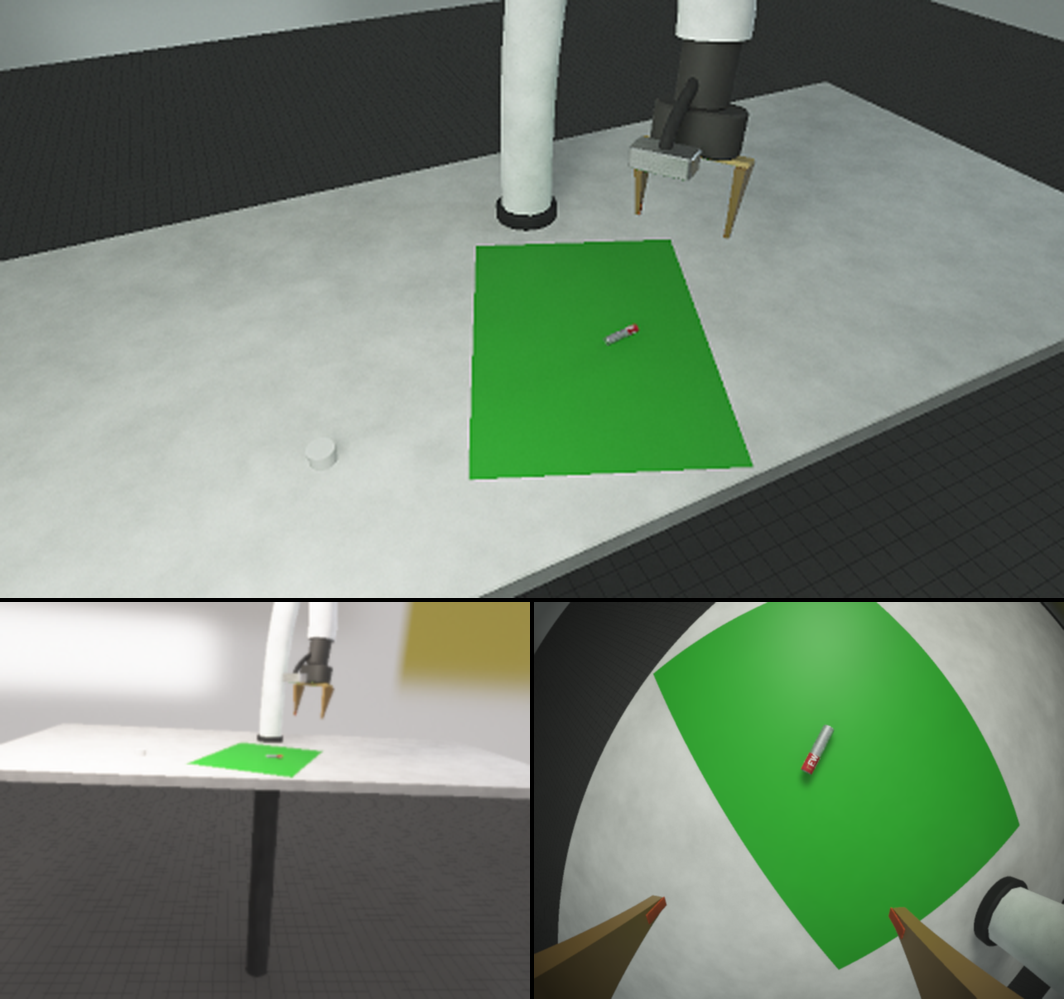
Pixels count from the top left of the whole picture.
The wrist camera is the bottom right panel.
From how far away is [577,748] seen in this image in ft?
3.81

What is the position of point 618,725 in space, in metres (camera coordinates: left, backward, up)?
(0.212, -0.206, 0.088)

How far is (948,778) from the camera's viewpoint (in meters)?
0.20

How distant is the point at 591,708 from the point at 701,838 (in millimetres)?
1915

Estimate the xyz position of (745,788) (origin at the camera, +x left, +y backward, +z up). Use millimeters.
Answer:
(47, -200, 10)

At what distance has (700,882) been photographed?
0.661 feet

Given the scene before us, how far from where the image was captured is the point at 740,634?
0.20 metres

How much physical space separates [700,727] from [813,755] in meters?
0.11

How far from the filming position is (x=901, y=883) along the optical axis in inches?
7.70

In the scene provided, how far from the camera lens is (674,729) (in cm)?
20.3

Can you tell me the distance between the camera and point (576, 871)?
207 millimetres

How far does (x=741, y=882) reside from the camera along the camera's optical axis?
20.0 cm

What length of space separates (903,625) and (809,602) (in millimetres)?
113

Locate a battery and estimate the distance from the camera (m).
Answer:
(817, 750), 0.188 m

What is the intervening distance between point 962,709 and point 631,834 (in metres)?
0.38
